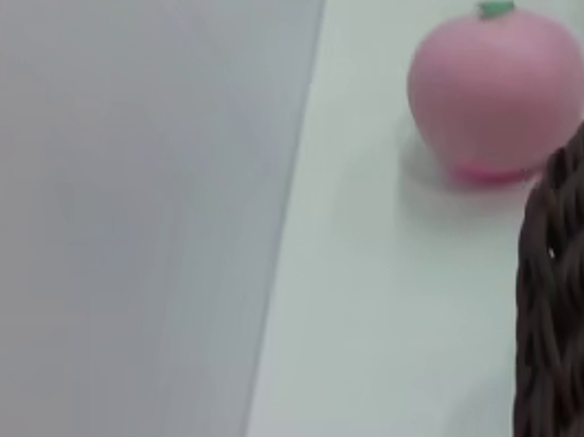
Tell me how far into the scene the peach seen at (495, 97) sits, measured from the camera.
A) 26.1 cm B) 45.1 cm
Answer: B) 45.1 cm
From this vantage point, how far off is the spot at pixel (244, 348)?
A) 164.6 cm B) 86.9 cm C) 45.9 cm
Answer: C) 45.9 cm
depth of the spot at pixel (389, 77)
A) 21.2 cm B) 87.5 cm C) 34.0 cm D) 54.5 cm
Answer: D) 54.5 cm
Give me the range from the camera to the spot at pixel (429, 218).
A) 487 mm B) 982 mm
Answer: A) 487 mm
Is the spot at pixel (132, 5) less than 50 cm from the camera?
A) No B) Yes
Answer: B) Yes
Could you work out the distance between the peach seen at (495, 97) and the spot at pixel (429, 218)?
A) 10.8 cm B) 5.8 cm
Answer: B) 5.8 cm
